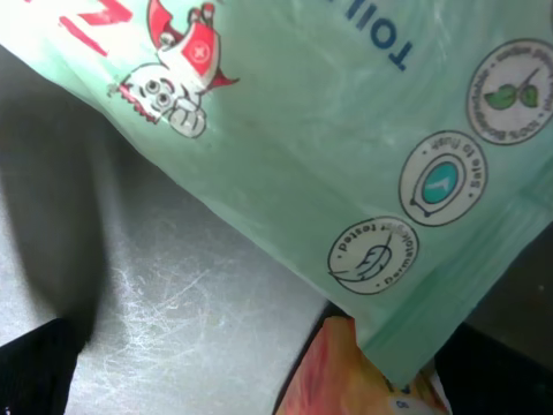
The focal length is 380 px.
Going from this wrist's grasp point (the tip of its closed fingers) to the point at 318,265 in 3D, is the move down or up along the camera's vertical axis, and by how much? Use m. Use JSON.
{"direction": "up", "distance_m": 0.024}

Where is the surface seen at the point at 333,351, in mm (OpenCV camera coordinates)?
(13, 33, 86)

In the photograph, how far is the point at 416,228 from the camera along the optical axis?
0.204 feet

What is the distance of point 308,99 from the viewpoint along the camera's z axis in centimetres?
5.2

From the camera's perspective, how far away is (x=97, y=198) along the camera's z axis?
7.7 cm

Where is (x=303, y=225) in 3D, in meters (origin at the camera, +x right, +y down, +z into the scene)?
(0.004, 0.003, 0.062)

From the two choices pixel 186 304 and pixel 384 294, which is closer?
pixel 384 294

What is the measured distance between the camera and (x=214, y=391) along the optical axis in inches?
4.02

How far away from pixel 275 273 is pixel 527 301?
6.2 cm

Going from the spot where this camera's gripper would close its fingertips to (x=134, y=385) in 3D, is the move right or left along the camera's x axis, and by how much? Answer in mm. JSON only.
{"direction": "left", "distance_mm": 32}

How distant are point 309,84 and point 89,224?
5.7cm

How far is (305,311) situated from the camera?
0.093m

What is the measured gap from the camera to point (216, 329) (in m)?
0.093

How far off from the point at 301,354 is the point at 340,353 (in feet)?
0.055

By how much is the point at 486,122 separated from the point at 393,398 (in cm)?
5.5

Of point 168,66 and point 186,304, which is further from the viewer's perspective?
point 186,304

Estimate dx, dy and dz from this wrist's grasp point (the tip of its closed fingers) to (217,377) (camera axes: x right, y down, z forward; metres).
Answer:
(-0.009, 0.012, 0.005)

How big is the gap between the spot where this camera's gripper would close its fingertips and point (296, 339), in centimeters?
1.2

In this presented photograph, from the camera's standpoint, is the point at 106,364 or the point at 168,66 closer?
the point at 168,66

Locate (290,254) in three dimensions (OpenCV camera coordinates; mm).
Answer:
(2, 8, 65)

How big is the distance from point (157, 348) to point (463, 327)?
7.4cm

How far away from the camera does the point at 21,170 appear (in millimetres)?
73

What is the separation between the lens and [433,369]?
9.2cm

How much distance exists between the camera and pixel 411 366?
7.6cm

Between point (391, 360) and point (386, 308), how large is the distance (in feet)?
0.041
